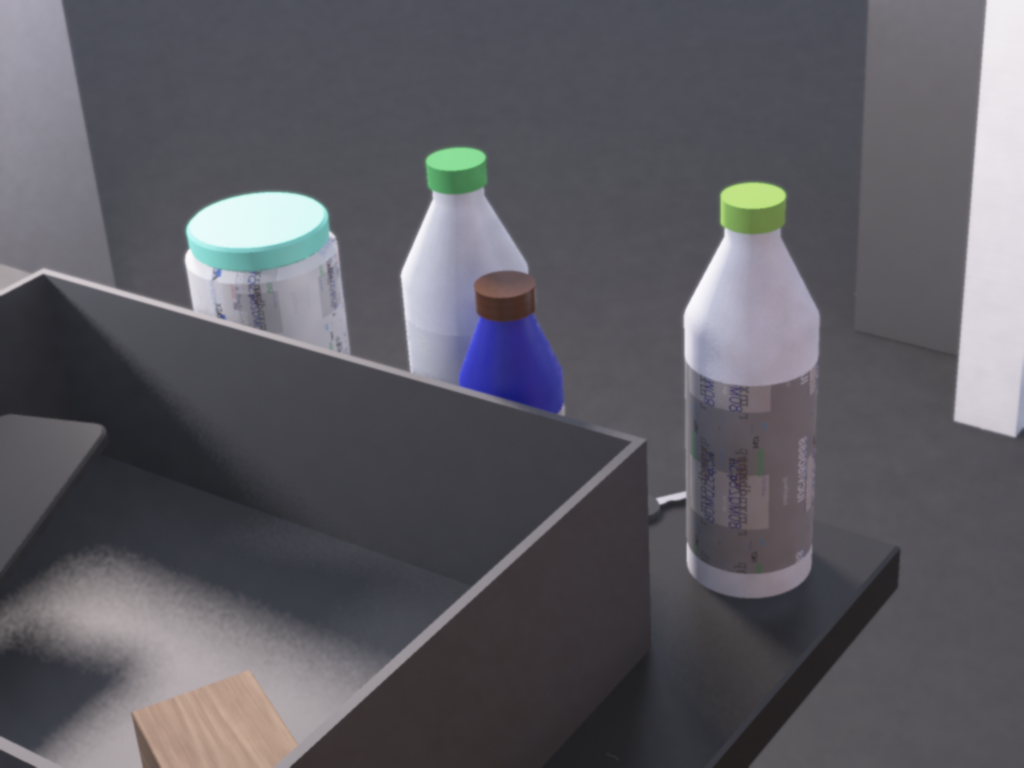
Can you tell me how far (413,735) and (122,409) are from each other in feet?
1.298

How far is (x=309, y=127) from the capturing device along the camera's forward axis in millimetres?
3824

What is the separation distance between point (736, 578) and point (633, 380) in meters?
1.874

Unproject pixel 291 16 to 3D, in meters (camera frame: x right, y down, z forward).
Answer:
(-0.582, -0.969, 4.554)

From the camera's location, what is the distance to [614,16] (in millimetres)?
4394

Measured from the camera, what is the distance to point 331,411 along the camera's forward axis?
2.956 feet

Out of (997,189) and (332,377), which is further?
(997,189)

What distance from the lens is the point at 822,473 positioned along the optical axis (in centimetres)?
247.9

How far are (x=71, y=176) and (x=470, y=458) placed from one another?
211.7cm

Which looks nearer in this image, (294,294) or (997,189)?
(294,294)

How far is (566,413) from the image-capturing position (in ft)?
8.757

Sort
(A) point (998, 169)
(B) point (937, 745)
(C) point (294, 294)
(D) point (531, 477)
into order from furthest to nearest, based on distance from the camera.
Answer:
(A) point (998, 169)
(B) point (937, 745)
(C) point (294, 294)
(D) point (531, 477)

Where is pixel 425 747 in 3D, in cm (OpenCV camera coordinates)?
(-3.5, 14.5, 68.9)

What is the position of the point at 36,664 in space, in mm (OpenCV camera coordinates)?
(-238, 140, 863)

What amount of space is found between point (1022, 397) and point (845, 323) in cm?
42.8

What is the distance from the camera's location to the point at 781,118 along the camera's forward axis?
12.160ft

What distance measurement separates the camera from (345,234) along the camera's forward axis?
3.308 metres

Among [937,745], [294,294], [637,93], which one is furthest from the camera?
[637,93]

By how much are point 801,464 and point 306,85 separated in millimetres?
3361

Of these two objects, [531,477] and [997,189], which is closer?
[531,477]

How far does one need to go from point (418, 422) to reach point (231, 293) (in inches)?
6.66

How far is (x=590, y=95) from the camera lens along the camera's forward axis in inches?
153.50

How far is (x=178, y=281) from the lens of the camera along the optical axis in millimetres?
3167
